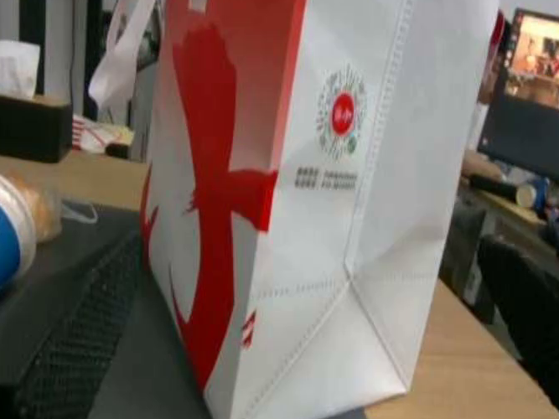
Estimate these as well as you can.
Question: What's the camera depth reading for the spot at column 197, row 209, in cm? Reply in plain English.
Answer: Depth: 30.1 cm.

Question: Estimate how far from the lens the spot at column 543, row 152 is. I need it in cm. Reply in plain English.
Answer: I'd say 122.1 cm.

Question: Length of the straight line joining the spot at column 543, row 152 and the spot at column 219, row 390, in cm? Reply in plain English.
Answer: Approximately 127.8 cm.

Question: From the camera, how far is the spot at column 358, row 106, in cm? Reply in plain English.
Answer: 25.1 cm from the camera.

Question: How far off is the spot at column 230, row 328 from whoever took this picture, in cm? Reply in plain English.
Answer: It's roughly 26.5 cm from the lens.

